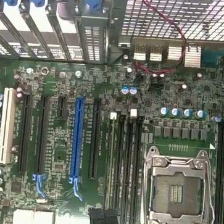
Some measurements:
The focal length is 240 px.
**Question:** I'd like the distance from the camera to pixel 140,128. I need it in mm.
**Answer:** 281 millimetres

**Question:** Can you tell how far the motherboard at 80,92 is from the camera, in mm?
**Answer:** 286 millimetres

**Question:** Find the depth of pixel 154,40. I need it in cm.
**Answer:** 26.3 centimetres

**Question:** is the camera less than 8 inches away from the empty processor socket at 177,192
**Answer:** No

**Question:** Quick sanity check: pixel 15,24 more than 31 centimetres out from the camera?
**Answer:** No

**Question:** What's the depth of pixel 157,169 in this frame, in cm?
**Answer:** 27.2 centimetres

